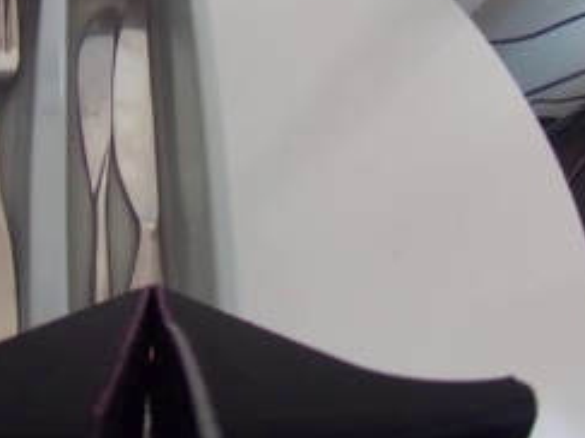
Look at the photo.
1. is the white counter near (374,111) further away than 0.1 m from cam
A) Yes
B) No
A) Yes
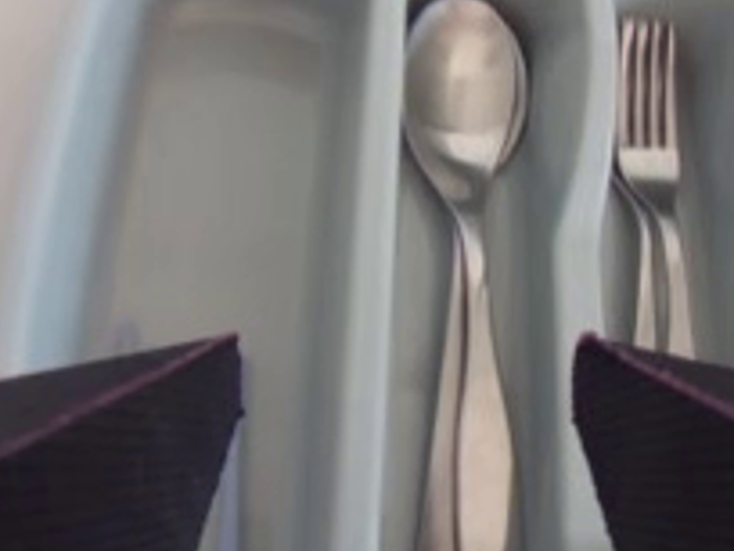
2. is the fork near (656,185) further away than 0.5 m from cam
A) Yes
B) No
B) No
